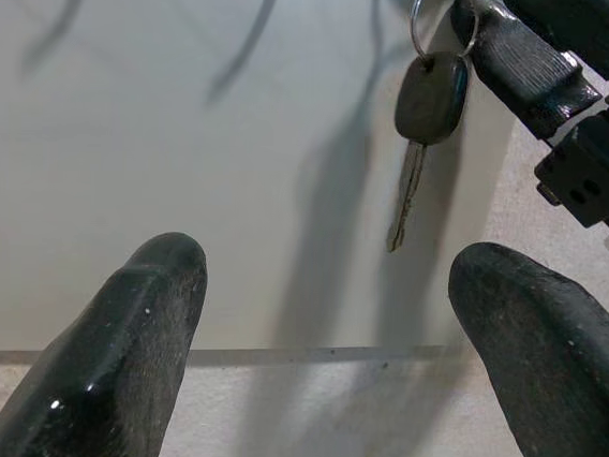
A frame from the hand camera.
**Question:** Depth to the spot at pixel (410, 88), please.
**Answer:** About 6.8 inches

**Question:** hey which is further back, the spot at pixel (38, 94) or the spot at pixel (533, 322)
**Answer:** The spot at pixel (38, 94)

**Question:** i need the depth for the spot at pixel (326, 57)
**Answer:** About 6.9 inches

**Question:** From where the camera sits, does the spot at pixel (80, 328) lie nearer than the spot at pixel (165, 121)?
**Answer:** Yes

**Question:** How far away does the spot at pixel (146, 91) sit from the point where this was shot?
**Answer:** About 6.1 inches

